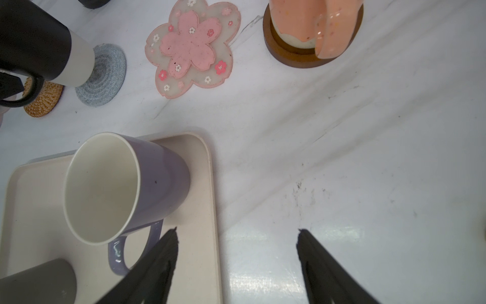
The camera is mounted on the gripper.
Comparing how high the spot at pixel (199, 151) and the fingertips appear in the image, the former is higher.
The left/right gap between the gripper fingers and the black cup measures 22.1 centimetres left.
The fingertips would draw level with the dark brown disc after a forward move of 15.7 centimetres.
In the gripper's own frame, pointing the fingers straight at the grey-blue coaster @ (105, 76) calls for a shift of 21.3 centimetres left and 5.4 centimetres up.
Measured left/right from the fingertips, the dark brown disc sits 6.4 centimetres right.
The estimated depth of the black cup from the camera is 19.2 centimetres.
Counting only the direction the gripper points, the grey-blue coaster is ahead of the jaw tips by 23.8 centimetres.
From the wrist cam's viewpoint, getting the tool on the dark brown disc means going up.
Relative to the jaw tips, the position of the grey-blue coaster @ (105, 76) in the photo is higher.
